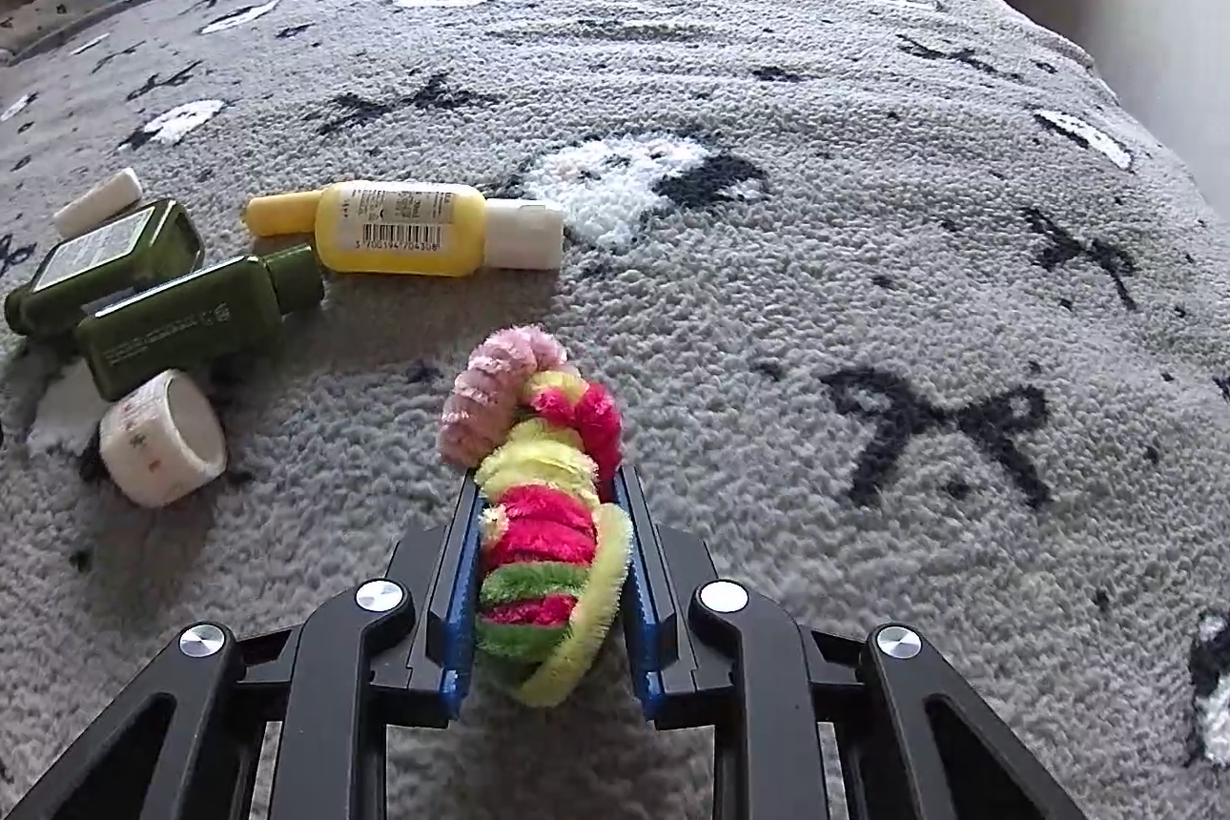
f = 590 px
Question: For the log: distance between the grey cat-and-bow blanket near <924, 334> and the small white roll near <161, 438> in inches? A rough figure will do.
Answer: approx. 9 inches

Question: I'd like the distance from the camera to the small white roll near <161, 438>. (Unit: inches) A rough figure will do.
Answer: approx. 5 inches

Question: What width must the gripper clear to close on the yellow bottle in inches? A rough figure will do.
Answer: approx. 1 inch

